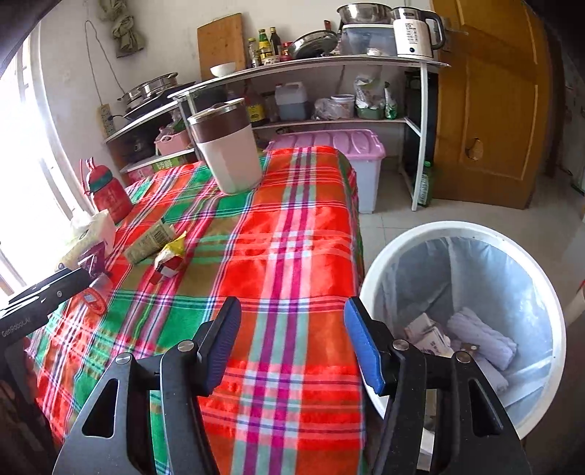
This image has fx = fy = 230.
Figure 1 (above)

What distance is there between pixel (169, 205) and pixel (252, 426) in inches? approximately 14.2 in
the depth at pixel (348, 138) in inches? approximately 36.7 in
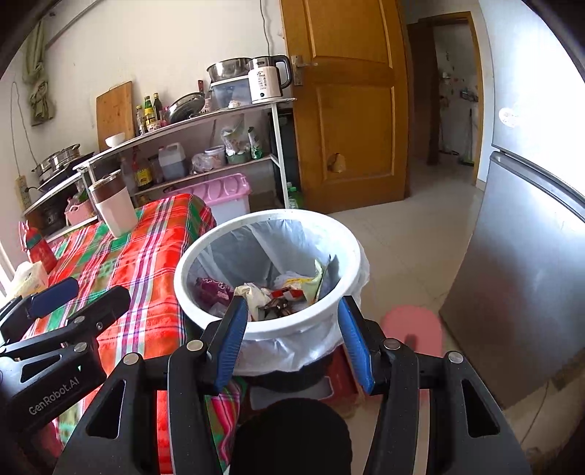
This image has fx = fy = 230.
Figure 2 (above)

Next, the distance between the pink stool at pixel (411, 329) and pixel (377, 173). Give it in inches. approximately 43.1 in
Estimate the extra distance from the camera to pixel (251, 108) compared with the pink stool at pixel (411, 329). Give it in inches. approximately 15.6 in
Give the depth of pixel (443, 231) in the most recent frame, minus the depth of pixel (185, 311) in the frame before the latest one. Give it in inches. 37.3 in
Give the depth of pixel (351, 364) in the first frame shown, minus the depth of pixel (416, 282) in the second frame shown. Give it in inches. -28.3 in
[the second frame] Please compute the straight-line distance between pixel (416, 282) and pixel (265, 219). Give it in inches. approximately 30.9 in
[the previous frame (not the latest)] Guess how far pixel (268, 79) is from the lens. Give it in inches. approximately 38.2 in
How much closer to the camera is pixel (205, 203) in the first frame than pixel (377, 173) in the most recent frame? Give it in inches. 39.6 in
